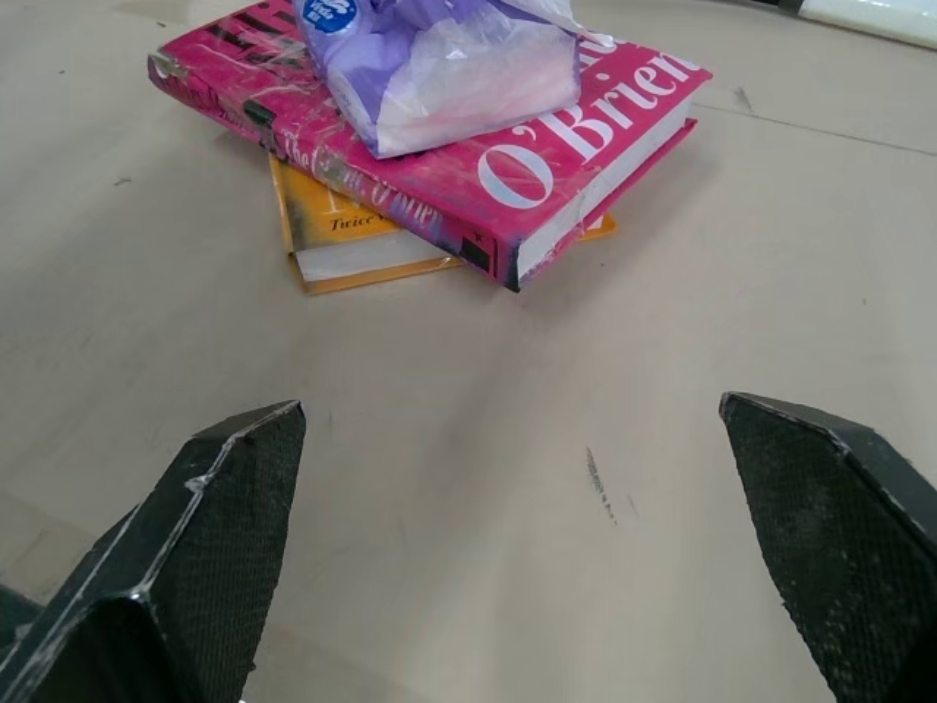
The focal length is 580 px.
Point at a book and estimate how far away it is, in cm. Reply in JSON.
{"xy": [343, 245], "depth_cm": 23.9}
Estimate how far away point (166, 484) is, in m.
0.068
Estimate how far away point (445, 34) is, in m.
0.214
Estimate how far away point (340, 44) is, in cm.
22.4
